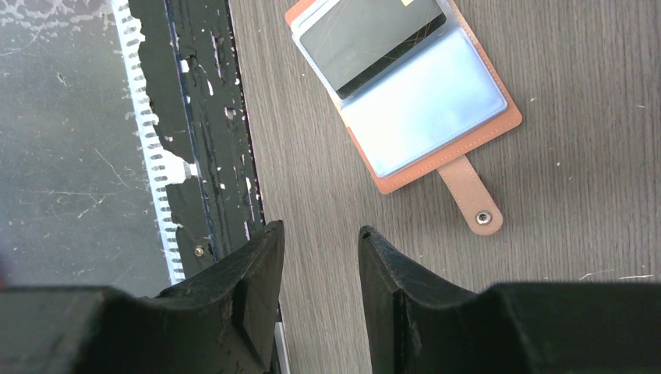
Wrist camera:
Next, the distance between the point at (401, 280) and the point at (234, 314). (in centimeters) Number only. 4.1
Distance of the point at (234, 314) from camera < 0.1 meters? yep
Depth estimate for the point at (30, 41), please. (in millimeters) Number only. 367
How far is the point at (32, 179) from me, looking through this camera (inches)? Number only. 16.3
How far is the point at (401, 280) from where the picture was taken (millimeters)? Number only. 85
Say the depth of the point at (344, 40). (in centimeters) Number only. 23.0
